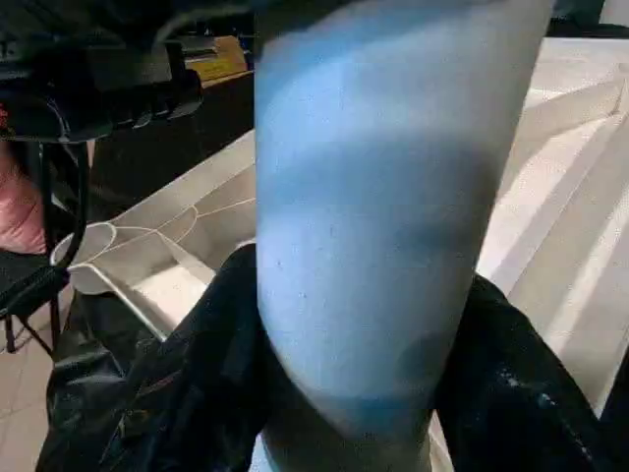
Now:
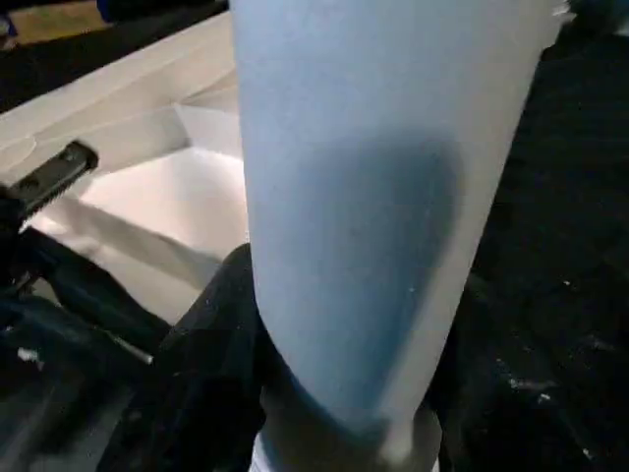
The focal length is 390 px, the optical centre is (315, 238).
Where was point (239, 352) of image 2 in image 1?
on the gripper
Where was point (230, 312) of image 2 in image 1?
on the gripper
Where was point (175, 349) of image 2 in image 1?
on the gripper
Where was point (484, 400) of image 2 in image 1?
on the gripper
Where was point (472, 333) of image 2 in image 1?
on the gripper
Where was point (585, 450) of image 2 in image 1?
on the gripper
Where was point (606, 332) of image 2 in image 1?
out of view
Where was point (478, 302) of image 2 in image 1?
on the gripper
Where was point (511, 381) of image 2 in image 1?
on the gripper
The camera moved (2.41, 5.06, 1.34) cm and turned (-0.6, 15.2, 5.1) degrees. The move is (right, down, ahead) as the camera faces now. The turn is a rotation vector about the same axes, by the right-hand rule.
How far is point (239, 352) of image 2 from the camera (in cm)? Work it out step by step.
In image 1: it moves with the camera, so can't triangulate
Estimated depth ~ 6.3 cm
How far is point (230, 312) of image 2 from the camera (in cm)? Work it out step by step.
In image 1: it moves with the camera, so can't triangulate
Estimated depth ~ 6.8 cm
